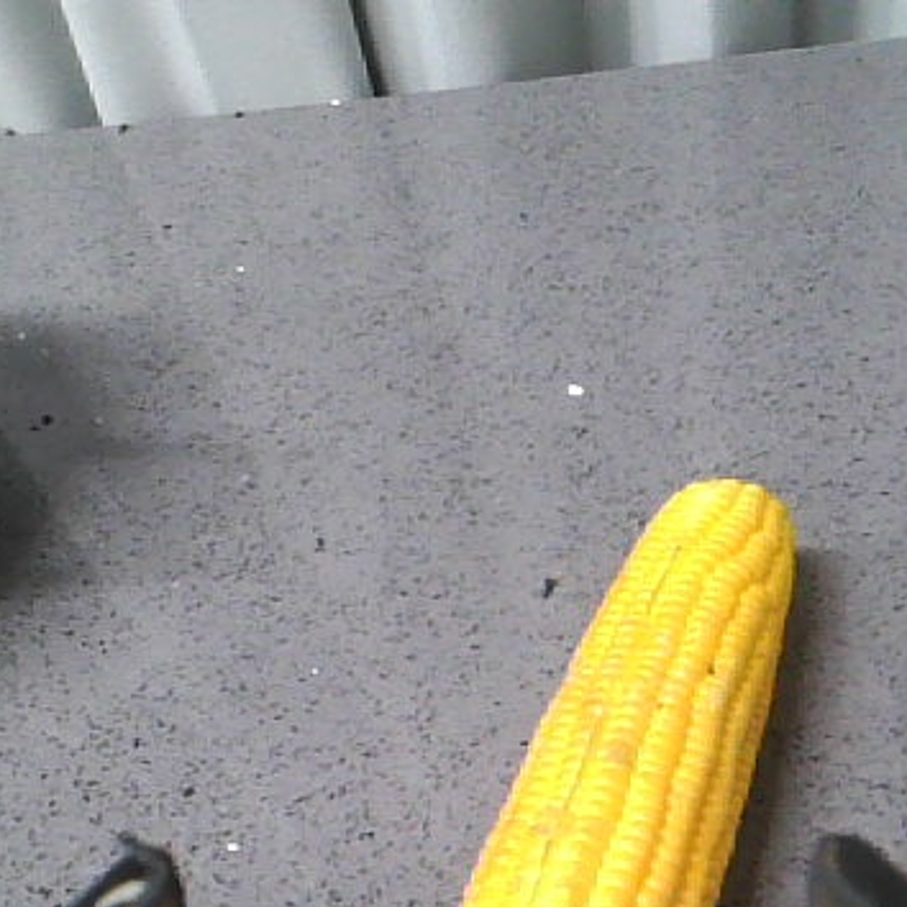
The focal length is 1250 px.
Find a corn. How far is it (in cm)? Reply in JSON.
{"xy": [590, 898], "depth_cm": 25.2}
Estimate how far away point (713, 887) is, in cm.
27.2
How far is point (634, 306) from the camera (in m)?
0.472
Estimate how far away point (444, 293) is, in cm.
50.1
